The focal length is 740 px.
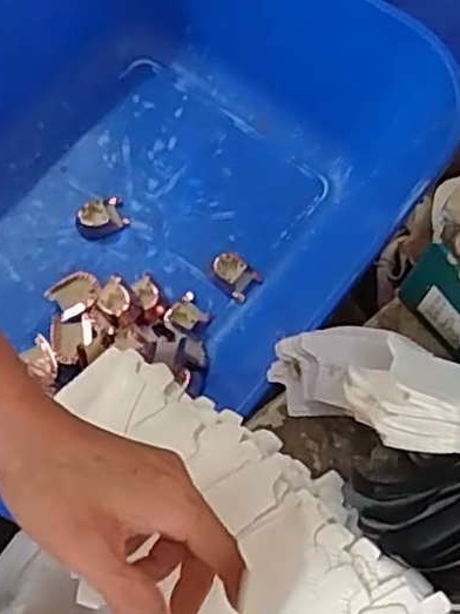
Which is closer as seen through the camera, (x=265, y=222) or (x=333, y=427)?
(x=333, y=427)

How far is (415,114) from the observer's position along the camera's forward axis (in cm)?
76.9

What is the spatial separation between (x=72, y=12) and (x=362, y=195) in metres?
0.401

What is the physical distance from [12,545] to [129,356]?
0.473 feet

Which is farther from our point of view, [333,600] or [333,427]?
[333,427]

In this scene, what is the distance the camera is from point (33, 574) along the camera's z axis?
46.7cm

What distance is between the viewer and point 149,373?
49.0 centimetres

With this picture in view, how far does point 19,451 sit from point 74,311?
1.613 ft

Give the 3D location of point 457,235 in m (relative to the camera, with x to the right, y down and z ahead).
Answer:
(0.142, -0.045, 0.453)

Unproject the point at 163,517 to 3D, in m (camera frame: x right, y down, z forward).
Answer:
(-0.028, 0.088, 0.311)

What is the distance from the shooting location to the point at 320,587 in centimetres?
41.5

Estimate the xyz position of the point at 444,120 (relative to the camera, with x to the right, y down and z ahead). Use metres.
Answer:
(0.219, -0.191, 0.744)

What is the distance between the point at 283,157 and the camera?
2.839ft

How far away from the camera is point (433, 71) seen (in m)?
0.723

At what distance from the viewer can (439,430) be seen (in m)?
0.431

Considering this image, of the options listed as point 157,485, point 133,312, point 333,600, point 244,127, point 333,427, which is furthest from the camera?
point 244,127

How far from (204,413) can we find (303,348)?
78mm

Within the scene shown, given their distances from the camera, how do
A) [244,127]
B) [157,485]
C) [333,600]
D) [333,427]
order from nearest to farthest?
[157,485], [333,600], [333,427], [244,127]

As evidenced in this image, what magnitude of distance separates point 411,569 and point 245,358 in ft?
1.185

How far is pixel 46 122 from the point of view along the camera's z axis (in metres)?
0.891

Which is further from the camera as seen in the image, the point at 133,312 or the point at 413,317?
the point at 133,312

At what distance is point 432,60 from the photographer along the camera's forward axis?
0.718 meters

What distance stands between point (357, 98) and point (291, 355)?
0.431 m
